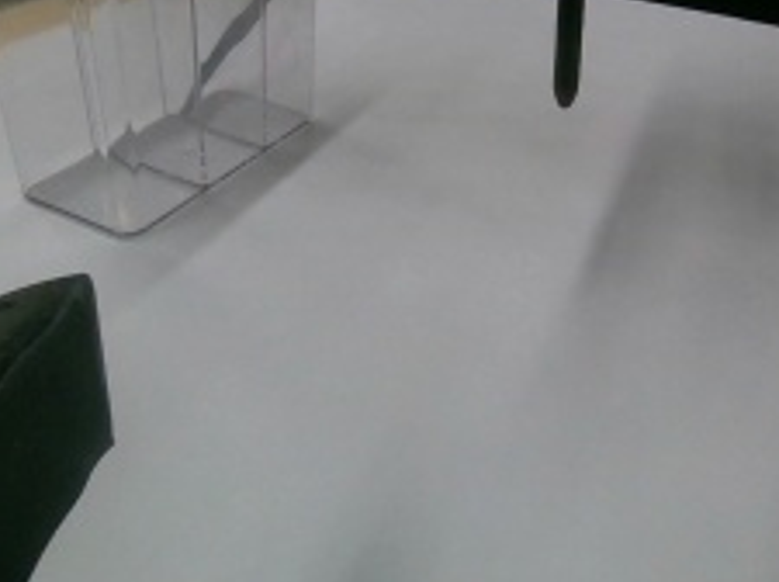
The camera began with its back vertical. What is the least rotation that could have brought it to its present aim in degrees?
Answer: ~39°
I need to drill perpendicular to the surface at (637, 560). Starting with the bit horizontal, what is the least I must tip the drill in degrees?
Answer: ~90°
